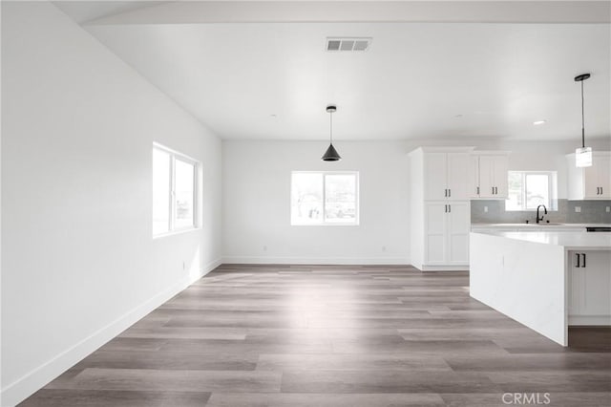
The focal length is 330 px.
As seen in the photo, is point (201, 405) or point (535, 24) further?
point (535, 24)

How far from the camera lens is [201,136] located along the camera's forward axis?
5.57 m

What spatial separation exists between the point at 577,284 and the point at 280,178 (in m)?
5.09

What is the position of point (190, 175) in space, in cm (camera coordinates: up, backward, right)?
(47, -545, -192)

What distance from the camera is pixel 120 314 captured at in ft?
10.2

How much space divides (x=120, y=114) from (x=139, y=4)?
1.09 meters

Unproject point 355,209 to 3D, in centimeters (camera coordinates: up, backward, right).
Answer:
(-13, -703, 108)

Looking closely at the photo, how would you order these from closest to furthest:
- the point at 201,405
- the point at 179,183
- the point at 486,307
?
the point at 201,405 → the point at 486,307 → the point at 179,183

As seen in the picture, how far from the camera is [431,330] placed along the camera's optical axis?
3188 mm

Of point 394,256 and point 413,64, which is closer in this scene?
point 413,64

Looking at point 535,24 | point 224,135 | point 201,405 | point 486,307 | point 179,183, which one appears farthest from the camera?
point 224,135

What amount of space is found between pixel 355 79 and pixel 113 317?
342 cm

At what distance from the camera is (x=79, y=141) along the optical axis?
2.56 metres

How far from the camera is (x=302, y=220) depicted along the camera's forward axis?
7.05 metres

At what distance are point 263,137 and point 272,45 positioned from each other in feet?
12.4

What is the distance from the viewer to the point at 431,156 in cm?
623

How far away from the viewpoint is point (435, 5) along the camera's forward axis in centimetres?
249

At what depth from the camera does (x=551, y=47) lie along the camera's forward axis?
2922mm

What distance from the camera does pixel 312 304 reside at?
13.2 feet

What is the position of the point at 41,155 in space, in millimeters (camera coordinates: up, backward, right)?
(323, -2180, -1766)

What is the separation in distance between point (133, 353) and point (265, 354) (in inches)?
42.8

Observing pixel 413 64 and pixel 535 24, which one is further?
pixel 413 64

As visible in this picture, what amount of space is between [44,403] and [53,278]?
774 mm
